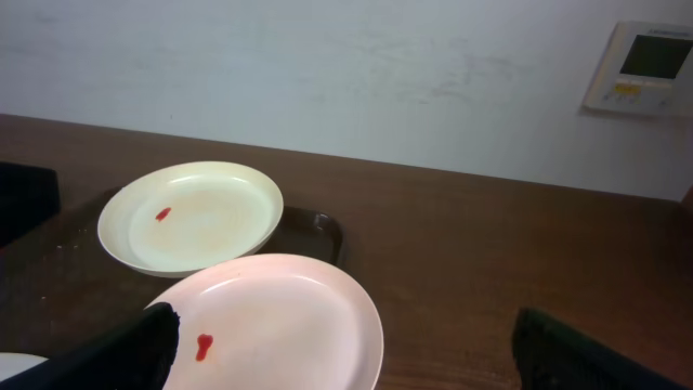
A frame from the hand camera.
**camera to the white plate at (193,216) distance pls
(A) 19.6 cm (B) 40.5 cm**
B

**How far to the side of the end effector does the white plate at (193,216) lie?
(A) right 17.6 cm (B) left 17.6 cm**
B

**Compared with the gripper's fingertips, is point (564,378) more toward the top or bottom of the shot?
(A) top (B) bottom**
B

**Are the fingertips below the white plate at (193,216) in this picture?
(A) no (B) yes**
B

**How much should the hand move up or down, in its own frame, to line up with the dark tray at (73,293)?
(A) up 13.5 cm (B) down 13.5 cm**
B

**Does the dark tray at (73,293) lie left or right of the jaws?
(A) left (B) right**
A

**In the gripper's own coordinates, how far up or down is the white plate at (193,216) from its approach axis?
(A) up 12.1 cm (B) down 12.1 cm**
B

